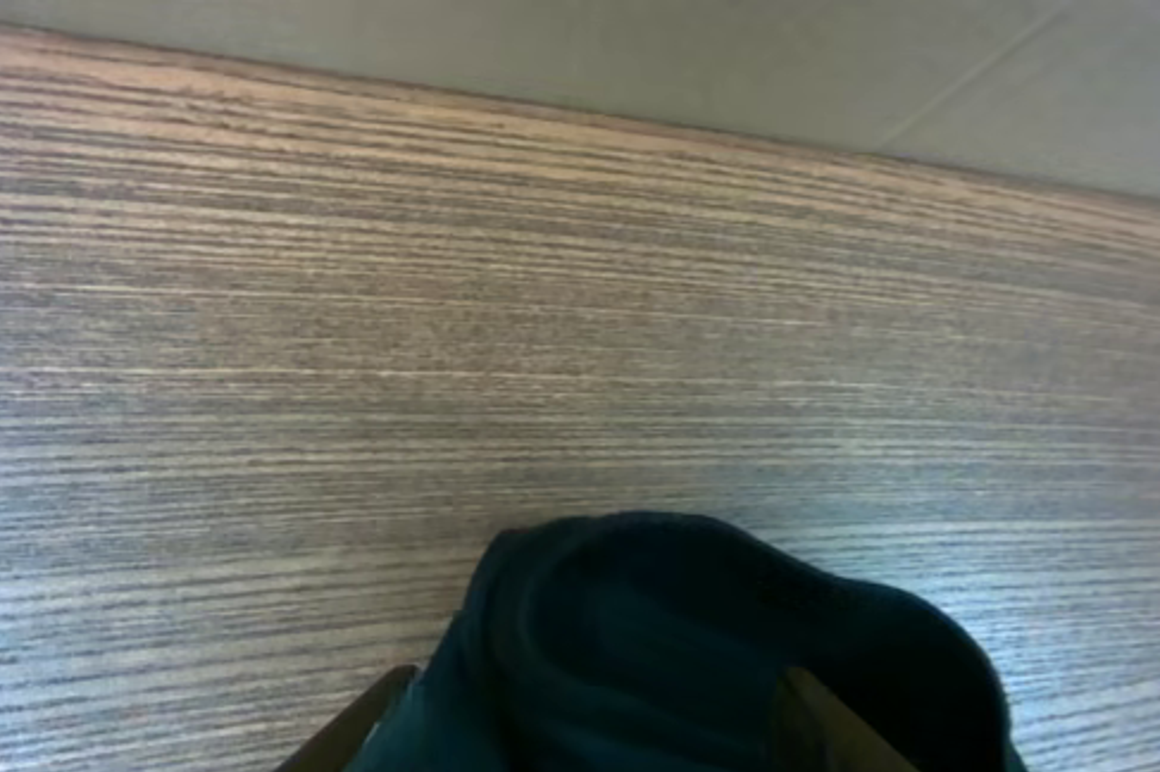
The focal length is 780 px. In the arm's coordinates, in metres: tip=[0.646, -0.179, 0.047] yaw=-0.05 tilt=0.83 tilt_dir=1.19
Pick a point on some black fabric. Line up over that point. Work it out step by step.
Black fabric: pixel (570, 742)
Spot straight below the gripper: (515, 697)
Gap right in the image: about 0.010 m
Gap up in the image: about -0.007 m
Image right, in the arm's axes = (cos(yaw), sin(yaw)) = (cos(-0.05), sin(-0.05)) = (0.999, -0.050)
Image up, in the arm's axes = (-sin(yaw), cos(yaw)) = (0.050, 0.999)
Move = gap right * image right + gap up * image up = 0.010 * (0.999, -0.050) + (-0.007) * (0.050, 0.999) = (0.010, -0.007) m
Target = tip + move = (0.646, -0.179) + (0.010, -0.007) = (0.656, -0.186) m
Length of the move = sqrt(0.010^2 + (-0.007)^2) = 0.012 m
Lined up before moving (within 0.02 m)? 0.012 < 0.02, so yes
